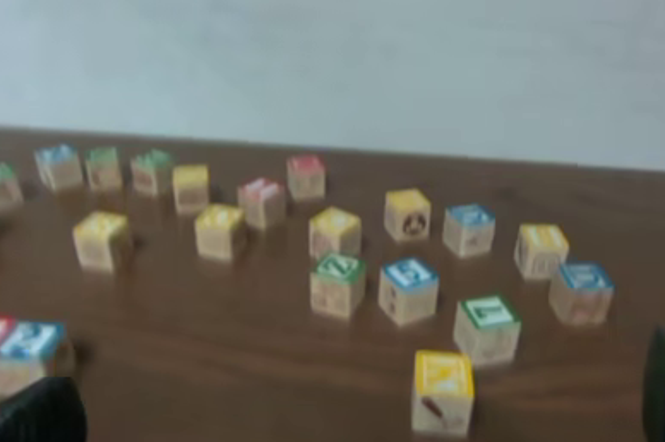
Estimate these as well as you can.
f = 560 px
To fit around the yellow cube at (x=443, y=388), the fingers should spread 3.2 centimeters.
